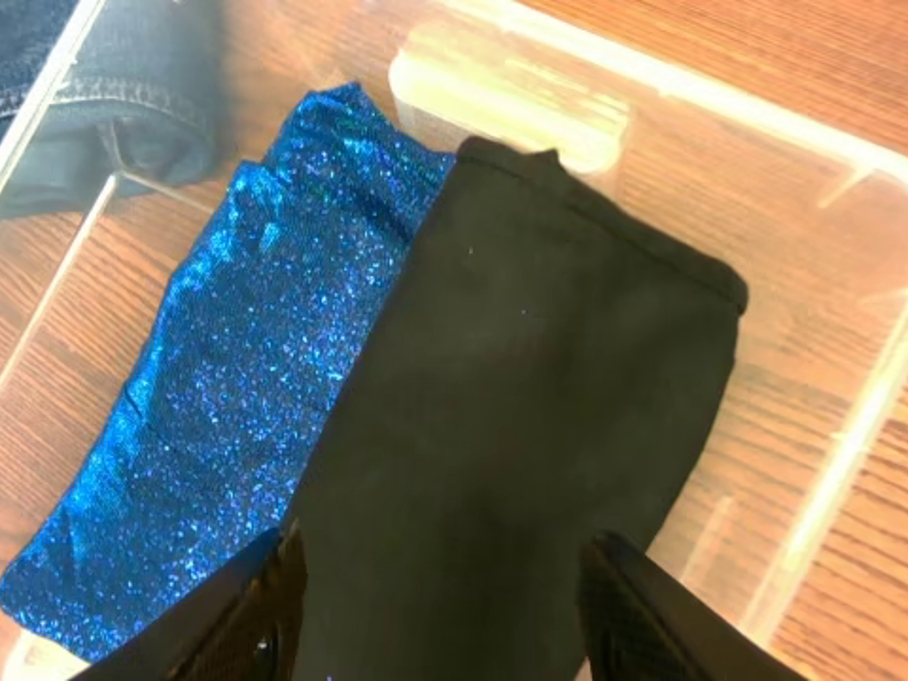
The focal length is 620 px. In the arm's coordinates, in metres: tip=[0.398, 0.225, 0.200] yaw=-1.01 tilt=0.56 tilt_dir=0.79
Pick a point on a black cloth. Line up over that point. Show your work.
Black cloth: pixel (523, 419)
Where the gripper would land: (489, 476)
Offset right in the image ≈ 0.011 m
Offset up in the image ≈ 0.020 m
Image right, in the arm's axes = (cos(yaw), sin(yaw)) = (cos(-1.01), sin(-1.01)) = (0.532, -0.847)
Image up, in the arm's axes = (-sin(yaw), cos(yaw)) = (0.847, 0.532)
Move = offset right × image right + offset up × image up = 0.011 × (0.532, -0.847) + 0.020 × (0.847, 0.532) = (0.023, 0.001) m
New position = tip + move = (0.398, 0.225) + (0.023, 0.001) = (0.421, 0.226) m
Length of the move = √(0.023² + 0.001²) = 0.023 m
Lined up before moving (within 0.02 m)? 0.023 ≥ 0.02, so no
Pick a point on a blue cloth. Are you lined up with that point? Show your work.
Blue cloth: pixel (282, 280)
Where the gripper would land: (489, 476)
Offset right in the image ≈ -0.088 m
Offset up in the image ≈ 0.076 m
Image right, in the arm's axes = (cos(yaw), sin(yaw)) = (cos(-1.01), sin(-1.01)) = (0.532, -0.847)
Image up, in the arm's axes = (-sin(yaw), cos(yaw)) = (0.847, 0.532)
Move = offset right × image right + offset up × image up = -0.088 × (0.532, -0.847) + 0.076 × (0.847, 0.532) = (0.018, 0.115) m
New position = tip + move = (0.398, 0.225) + (0.018, 0.115) = (0.416, 0.340) m
Length of the move = √(0.018² + 0.115²) = 0.116 m
Lined up (within 0.02 m)? 0.116 ≥ 0.02, so no
